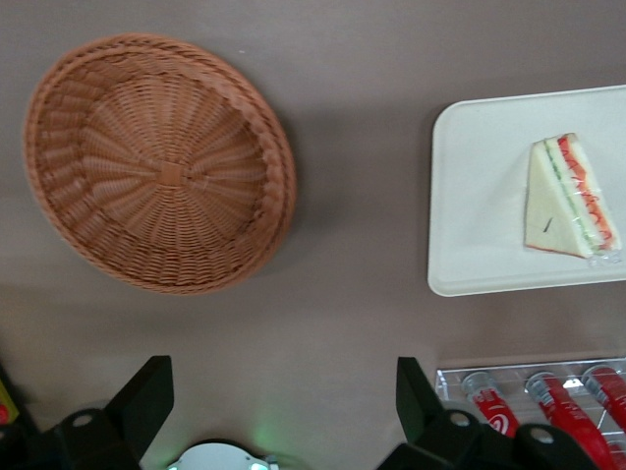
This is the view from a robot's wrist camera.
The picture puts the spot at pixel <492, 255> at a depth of 52 centimetres.
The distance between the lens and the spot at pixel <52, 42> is 41 centimetres.
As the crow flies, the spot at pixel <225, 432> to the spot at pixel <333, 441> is 20 centimetres.
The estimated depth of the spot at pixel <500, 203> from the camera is 49 centimetres.
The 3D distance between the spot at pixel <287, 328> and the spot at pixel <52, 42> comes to 45 centimetres.
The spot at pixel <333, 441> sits 69 centimetres from the camera.
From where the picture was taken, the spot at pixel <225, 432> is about 68 centimetres away.
